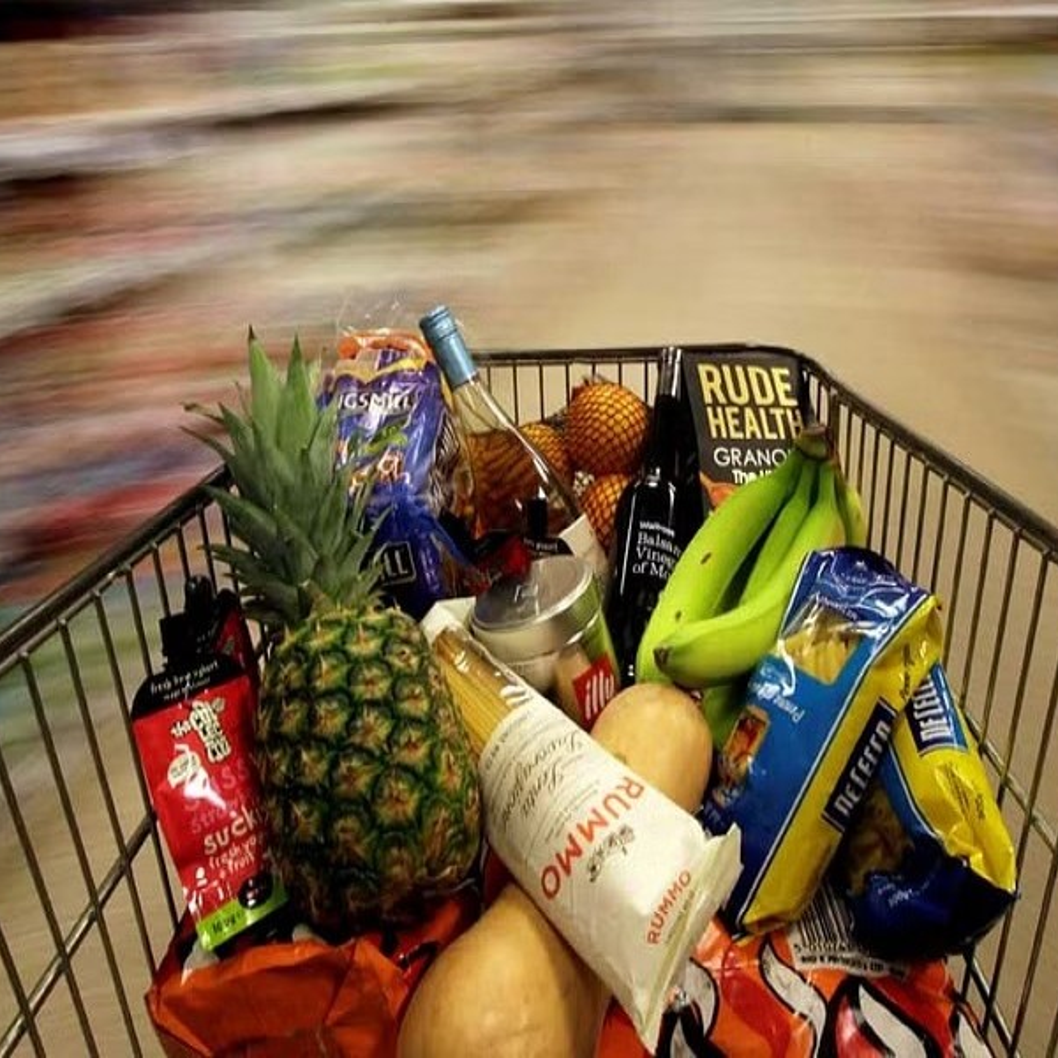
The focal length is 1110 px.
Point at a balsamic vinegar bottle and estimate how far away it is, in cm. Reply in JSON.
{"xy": [653, 515], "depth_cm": 72.1}
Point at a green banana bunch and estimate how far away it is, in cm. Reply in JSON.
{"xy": [764, 566], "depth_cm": 69.0}
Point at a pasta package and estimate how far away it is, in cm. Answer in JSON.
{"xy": [817, 727], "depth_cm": 53.6}
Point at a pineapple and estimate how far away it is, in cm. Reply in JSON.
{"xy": [339, 679], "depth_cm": 50.5}
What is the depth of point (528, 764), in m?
0.517
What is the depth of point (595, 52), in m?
0.982
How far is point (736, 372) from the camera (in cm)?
83.4
